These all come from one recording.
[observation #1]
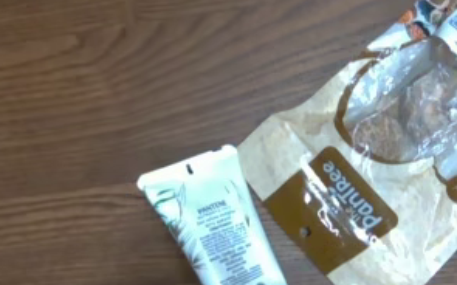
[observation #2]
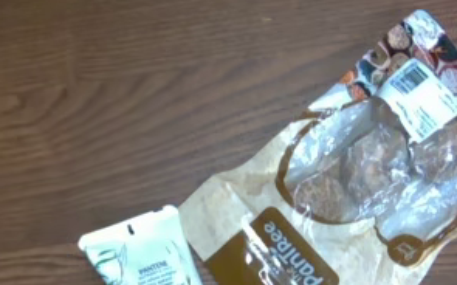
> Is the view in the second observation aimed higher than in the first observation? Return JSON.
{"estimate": "yes"}
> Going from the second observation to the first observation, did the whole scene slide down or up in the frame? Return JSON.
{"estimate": "up"}
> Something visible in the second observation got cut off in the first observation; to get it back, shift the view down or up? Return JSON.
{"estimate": "up"}
